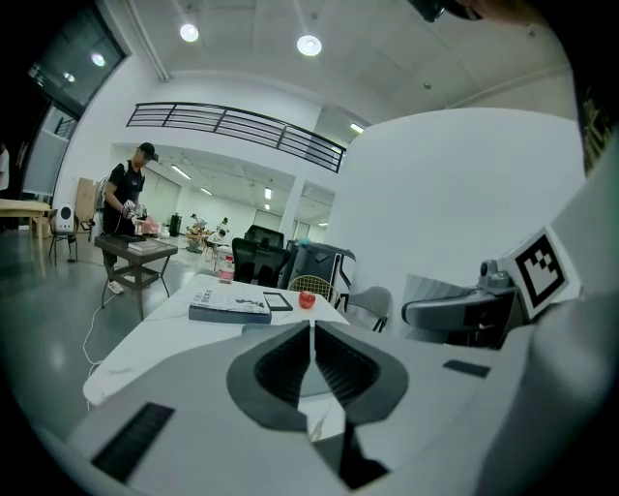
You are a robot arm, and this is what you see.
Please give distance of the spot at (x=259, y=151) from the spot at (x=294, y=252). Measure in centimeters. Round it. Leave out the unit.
232
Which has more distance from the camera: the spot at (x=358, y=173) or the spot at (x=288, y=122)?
spot at (x=288, y=122)
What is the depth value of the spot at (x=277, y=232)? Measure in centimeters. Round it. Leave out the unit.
118
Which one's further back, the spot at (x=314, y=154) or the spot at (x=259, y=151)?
spot at (x=314, y=154)
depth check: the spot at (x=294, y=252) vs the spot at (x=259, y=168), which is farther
spot at (x=259, y=168)
